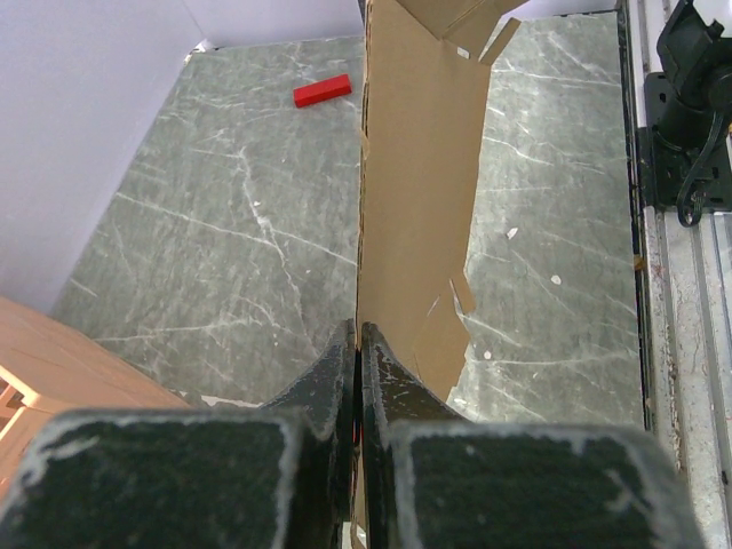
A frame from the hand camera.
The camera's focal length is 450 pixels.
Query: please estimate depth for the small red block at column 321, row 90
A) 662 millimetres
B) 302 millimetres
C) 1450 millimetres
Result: A)
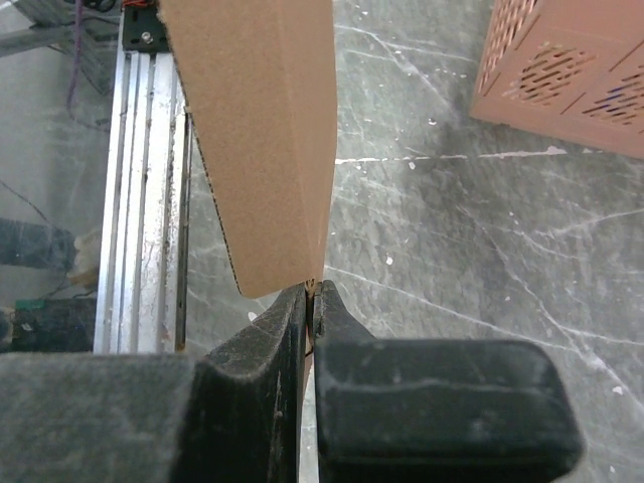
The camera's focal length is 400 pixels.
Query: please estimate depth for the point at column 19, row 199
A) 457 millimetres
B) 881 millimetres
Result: A)
